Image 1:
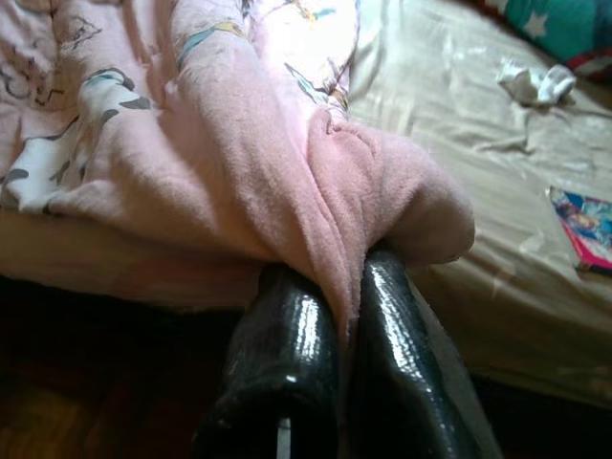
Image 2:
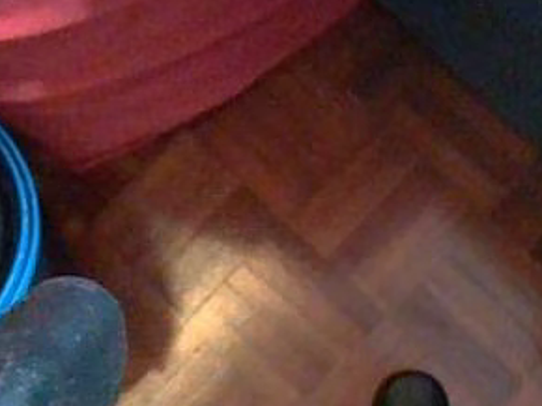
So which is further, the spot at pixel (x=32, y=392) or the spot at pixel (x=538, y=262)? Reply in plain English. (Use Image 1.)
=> Between the spot at pixel (x=32, y=392) and the spot at pixel (x=538, y=262), the greater distance from the camera belongs to the spot at pixel (x=32, y=392).
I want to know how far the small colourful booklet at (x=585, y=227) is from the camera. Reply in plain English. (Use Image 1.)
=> The small colourful booklet at (x=585, y=227) sits 633 millimeters from the camera.
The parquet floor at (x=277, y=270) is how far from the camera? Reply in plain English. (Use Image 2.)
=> From where the picture was taken, the parquet floor at (x=277, y=270) is about 660 millimeters away.
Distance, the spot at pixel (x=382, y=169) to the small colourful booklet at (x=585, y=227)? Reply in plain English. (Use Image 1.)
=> In the real scene, the spot at pixel (x=382, y=169) and the small colourful booklet at (x=585, y=227) are separated by 716 millimeters, point to point.
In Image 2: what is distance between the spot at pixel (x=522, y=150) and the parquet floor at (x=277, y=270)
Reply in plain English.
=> In the real scene, the spot at pixel (x=522, y=150) and the parquet floor at (x=277, y=270) are separated by 238 millimeters, point to point.
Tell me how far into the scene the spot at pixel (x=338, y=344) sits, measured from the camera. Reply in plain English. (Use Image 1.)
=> From where the picture was taken, the spot at pixel (x=338, y=344) is about 60 millimeters away.
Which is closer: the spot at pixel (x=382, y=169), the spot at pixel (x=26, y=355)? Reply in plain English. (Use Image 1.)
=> Looking at the spot at pixel (x=382, y=169) and the spot at pixel (x=26, y=355), what sits nearer the lens is the spot at pixel (x=382, y=169).
